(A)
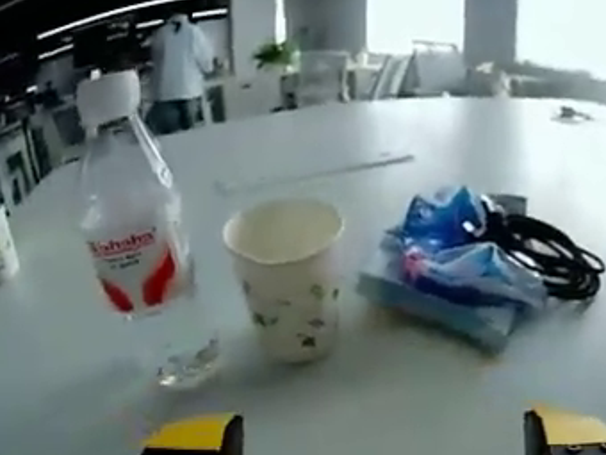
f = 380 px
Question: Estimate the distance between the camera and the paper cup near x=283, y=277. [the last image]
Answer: about 18.1 cm

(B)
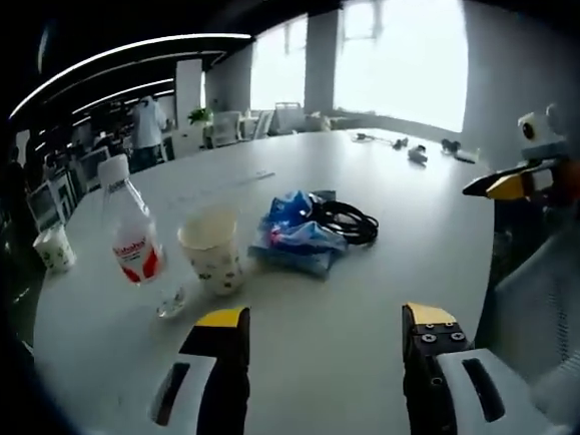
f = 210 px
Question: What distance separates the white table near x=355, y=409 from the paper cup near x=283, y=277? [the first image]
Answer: about 8.2 cm

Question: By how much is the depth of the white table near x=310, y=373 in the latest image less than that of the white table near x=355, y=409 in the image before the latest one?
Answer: 3.5 cm

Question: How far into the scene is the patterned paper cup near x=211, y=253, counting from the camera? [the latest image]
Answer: about 19.1 cm

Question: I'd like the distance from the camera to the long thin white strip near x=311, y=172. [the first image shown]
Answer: about 54.2 cm

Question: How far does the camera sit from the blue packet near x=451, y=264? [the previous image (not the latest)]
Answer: about 22.8 cm

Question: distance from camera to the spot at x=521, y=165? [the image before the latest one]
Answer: about 52.8 cm

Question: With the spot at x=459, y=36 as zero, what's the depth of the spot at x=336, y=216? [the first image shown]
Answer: about -264.0 cm

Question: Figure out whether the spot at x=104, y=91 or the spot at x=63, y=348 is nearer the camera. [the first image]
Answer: the spot at x=104, y=91

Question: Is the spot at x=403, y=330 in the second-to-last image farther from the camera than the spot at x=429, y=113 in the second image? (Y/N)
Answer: N

